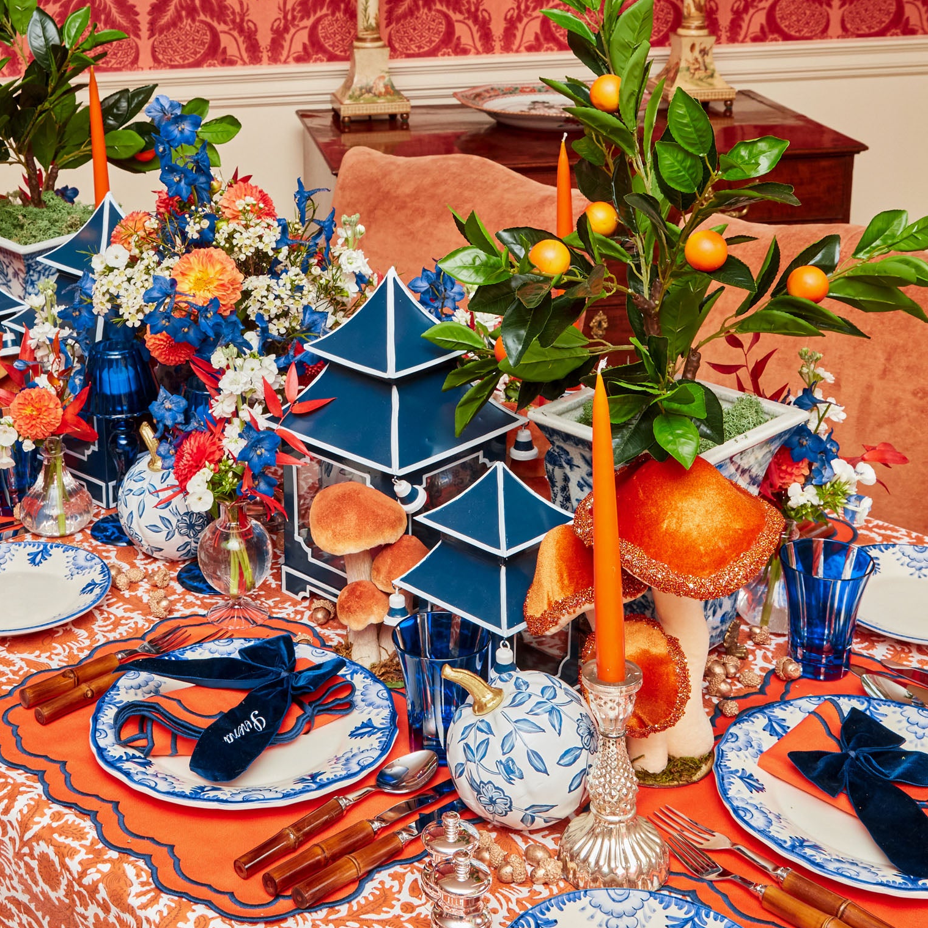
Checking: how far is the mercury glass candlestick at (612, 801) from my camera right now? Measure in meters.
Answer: 1.615
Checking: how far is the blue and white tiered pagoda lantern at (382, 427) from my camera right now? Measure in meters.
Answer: 1.949
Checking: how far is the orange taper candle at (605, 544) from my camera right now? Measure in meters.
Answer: 1.524
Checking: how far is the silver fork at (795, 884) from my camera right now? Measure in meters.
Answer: 1.602
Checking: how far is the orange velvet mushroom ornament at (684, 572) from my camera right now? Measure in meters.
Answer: 1.672
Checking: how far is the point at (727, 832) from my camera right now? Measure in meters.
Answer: 1.689
